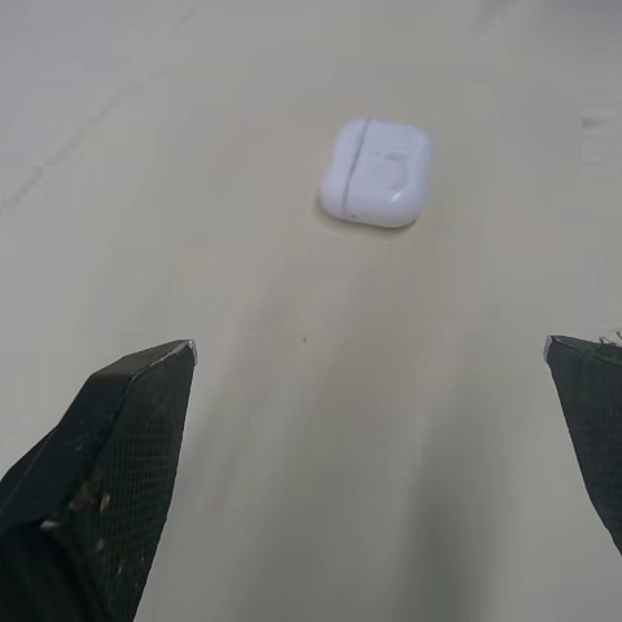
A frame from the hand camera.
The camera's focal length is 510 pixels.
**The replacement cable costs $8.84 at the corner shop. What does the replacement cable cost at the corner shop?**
$8.84

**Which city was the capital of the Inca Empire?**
Cusco, in what is now Peru, was the capital of the Inca Empire.

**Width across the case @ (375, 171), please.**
4.2cm, roughly.

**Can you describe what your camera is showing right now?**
I see a small, white, rounded case that looks like an earbud case, lying on a pale, smooth surface. Dark gripper fingers with a textured inner face reach in from the left and right edges. The rest of the surface is mostly empty, with some soft shadows and faint marks.

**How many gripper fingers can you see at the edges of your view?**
Two gripper fingers.

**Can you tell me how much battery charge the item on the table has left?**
I can't tell how much charge it has left from a photo.

